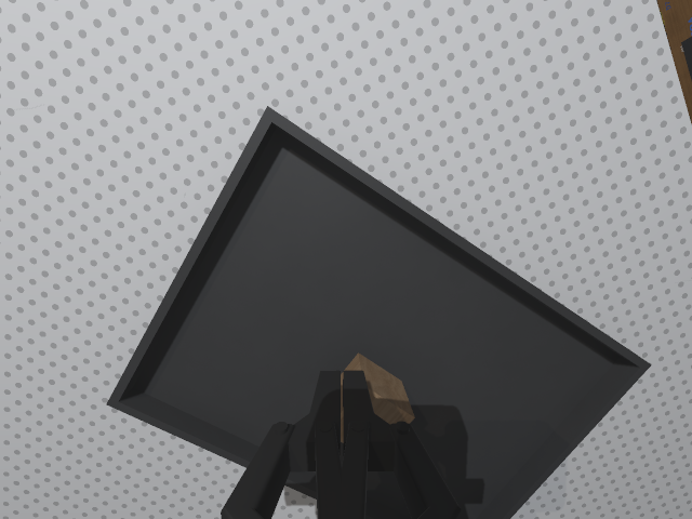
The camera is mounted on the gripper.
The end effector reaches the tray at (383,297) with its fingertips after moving 2.6 centimetres right, 2.4 centimetres up and 5.2 centimetres forward.
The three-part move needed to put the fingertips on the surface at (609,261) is 17.2 centimetres right, 4.5 centimetres up and 5.9 centimetres forward.
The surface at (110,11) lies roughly 21.6 centimetres from the fingertips.
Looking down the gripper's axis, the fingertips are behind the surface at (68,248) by 4.8 centimetres.
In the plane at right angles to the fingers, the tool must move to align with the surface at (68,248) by 16.0 centimetres left and 5.6 centimetres up.
